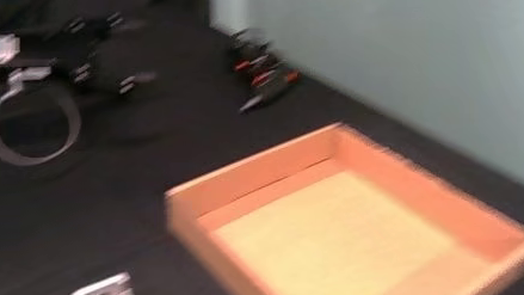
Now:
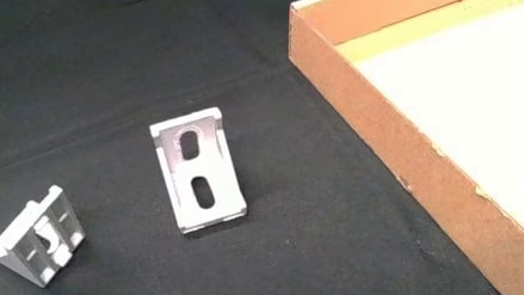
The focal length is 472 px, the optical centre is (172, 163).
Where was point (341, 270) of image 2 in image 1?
out of view
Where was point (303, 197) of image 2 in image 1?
out of view
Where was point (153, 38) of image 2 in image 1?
[63, 212]
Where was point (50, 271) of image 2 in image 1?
out of view
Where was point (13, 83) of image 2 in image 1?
out of view
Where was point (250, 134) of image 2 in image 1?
[145, 288]
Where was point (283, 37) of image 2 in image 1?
[164, 209]
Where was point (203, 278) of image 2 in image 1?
out of view
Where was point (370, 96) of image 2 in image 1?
[226, 257]
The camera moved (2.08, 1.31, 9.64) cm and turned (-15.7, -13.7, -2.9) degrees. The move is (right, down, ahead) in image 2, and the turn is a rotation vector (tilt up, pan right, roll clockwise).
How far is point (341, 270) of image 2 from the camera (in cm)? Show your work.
In image 1: out of view, so can't triangulate
Depth by eye ≈ 21.4 cm
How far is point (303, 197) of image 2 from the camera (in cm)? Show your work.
In image 1: out of view, so can't triangulate
Depth by eye ≈ 24.2 cm
